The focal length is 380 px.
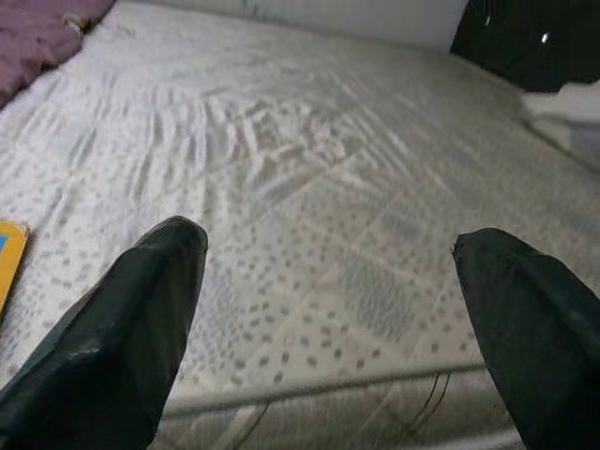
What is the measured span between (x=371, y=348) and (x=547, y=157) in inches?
27.01

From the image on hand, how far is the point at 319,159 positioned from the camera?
21.95 inches

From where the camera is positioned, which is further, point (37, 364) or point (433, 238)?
point (433, 238)

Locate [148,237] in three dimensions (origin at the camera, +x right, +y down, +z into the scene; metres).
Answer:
(-0.034, 0.004, 0.085)

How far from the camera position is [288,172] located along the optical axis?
0.513m

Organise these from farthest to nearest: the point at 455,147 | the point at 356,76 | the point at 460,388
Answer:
the point at 356,76 → the point at 455,147 → the point at 460,388

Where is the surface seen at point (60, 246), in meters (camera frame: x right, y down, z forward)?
(-0.211, 0.022, 0.336)

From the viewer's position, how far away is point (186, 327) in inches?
3.38

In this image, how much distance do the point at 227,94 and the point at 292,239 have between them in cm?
41.6

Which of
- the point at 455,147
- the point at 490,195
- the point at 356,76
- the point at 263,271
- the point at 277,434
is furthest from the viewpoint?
the point at 356,76

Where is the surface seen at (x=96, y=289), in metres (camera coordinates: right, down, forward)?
(-0.036, 0.012, 0.067)

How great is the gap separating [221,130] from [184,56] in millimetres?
374

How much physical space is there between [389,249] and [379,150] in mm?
261

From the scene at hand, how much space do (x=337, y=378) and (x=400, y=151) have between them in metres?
0.452

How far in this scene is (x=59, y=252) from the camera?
33.0 centimetres

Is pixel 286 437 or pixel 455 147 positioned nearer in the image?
pixel 286 437

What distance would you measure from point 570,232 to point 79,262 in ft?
1.956

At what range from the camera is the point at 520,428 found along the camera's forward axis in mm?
75

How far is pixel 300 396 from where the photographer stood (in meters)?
0.267

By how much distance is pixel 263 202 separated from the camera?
1.459 feet

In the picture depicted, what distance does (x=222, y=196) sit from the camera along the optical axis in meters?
0.439

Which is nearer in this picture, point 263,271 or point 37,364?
point 37,364

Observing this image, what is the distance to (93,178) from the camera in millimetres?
423
